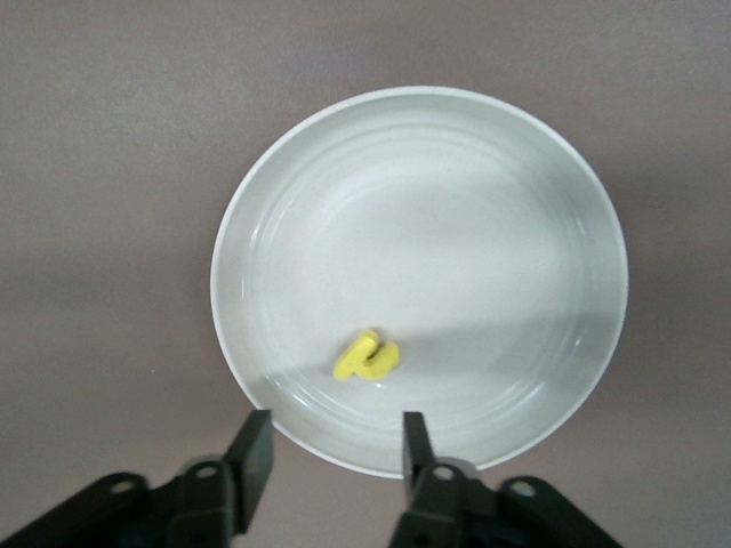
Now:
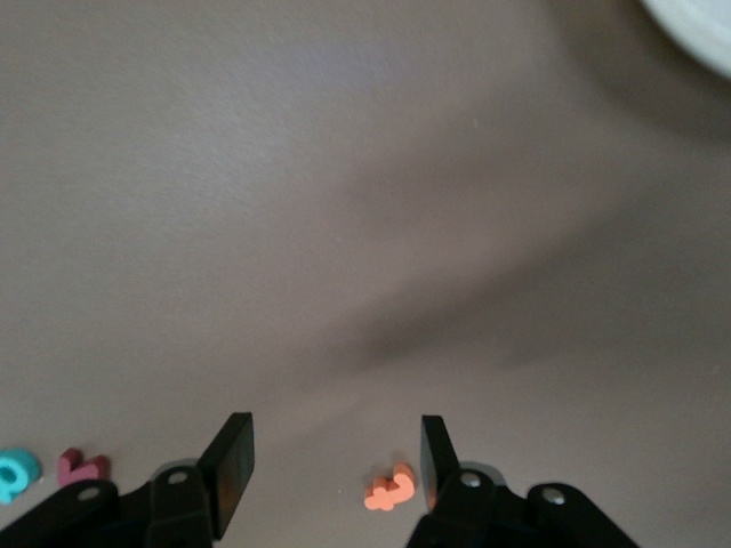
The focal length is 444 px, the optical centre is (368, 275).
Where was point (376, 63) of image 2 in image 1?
[91, 310]
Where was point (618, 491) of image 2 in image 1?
out of view
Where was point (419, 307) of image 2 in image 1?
[92, 466]
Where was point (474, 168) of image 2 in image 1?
[146, 397]
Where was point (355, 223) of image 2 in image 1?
[57, 399]
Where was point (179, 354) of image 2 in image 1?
out of view
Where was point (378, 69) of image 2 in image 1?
[92, 314]
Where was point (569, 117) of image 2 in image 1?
[214, 391]
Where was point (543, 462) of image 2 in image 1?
out of view
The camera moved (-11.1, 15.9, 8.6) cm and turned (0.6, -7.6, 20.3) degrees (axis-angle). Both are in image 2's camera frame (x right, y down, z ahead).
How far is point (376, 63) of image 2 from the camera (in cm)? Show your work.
In image 1: (91, 310)
Lens distortion: small
Corrected for the turn = (91, 310) rotated by (-0.6, 7.6, -20.3) degrees = (193, 390)
Parallax in y = 390 - 63 = 327 px
Pixels from centre = 390 - 275 = 115 px
Depth = (focal length · move down - pixels from centre · move ahead) / parallax = (444 · 15.9 - 115 · 8.6) / 327 = (7059.6 - 989) / 327 = 6070.6 / 327 = 18.6 cm
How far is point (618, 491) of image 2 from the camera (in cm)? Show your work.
In image 1: out of view, so can't triangulate
Depth ≈ 23.7 cm
